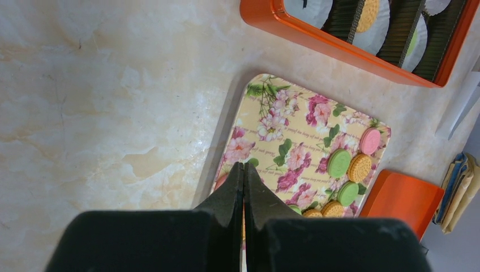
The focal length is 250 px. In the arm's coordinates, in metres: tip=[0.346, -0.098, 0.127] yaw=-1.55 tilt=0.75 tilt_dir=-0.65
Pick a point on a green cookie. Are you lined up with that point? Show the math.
Green cookie: at (341, 158)
Spot straight below the gripper: (187, 126)
Error right in the picture ≈ 0.222 m
Error up in the picture ≈ -0.075 m
Picture right, in the arm's axes = (cos(yaw), sin(yaw)) = (cos(-1.55), sin(-1.55)) = (0.021, -1.000)
Picture up, in the arm's axes = (-sin(yaw), cos(yaw)) = (1.000, 0.021)
Move = error right × picture right + error up × picture up = 0.222 × (0.021, -1.000) + (-0.075) × (1.000, 0.021) = (-0.070, -0.224) m
Target = tip + move = (0.346, -0.098) + (-0.070, -0.224) = (0.276, -0.322) m
Distance to move = √((-0.070)² + (-0.224)²) = 0.235 m
Lined up (within 0.02 m)? 0.235 ≥ 0.02, so no
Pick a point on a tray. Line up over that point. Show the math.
Tray: at (294, 124)
Spot straight below the gripper: (187, 126)
Error right in the picture ≈ 0.133 m
Error up in the picture ≈ -0.014 m
Picture right, in the arm's axes = (cos(yaw), sin(yaw)) = (cos(-1.55), sin(-1.55)) = (0.021, -1.000)
Picture up, in the arm's axes = (-sin(yaw), cos(yaw)) = (1.000, 0.021)
Move = error right × picture right + error up × picture up = 0.133 × (0.021, -1.000) + (-0.014) × (1.000, 0.021) = (-0.011, -0.133) m
Target = tip + move = (0.346, -0.098) + (-0.011, -0.133) = (0.335, -0.231) m
Distance to move = √((-0.011)² + (-0.133)²) = 0.133 m
Lined up before the move (within 0.02 m)? 0.133 ≥ 0.02, so no
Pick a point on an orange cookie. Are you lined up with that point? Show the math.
Orange cookie: at (360, 164)
Spot straight below the gripper: (187, 126)
Error right in the picture ≈ 0.270 m
Error up in the picture ≈ -0.096 m
Picture right, in the arm's axes = (cos(yaw), sin(yaw)) = (cos(-1.55), sin(-1.55)) = (0.021, -1.000)
Picture up, in the arm's axes = (-sin(yaw), cos(yaw)) = (1.000, 0.021)
Move = error right × picture right + error up × picture up = 0.270 × (0.021, -1.000) + (-0.096) × (1.000, 0.021) = (-0.090, -0.272) m
Target = tip + move = (0.346, -0.098) + (-0.090, -0.272) = (0.256, -0.370) m
Distance to move = √((-0.090)² + (-0.272)²) = 0.287 m
Lined up (within 0.02 m)? 0.287 ≥ 0.02, so no
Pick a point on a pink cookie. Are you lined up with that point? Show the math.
Pink cookie: at (371, 138)
Spot straight below the gripper: (187, 126)
Error right in the picture ≈ 0.293 m
Error up in the picture ≈ -0.056 m
Picture right, in the arm's axes = (cos(yaw), sin(yaw)) = (cos(-1.55), sin(-1.55)) = (0.021, -1.000)
Picture up, in the arm's axes = (-sin(yaw), cos(yaw)) = (1.000, 0.021)
Move = error right × picture right + error up × picture up = 0.293 × (0.021, -1.000) + (-0.056) × (1.000, 0.021) = (-0.050, -0.294) m
Target = tip + move = (0.346, -0.098) + (-0.050, -0.294) = (0.296, -0.392) m
Distance to move = √((-0.050)² + (-0.294)²) = 0.298 m
Lined up (within 0.02 m)? 0.298 ≥ 0.02, so no
